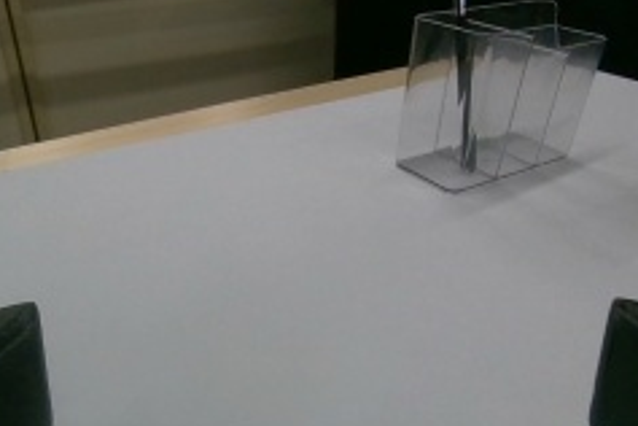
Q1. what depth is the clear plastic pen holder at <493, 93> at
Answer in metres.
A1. 0.352 m

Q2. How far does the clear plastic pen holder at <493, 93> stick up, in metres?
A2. 0.098 m

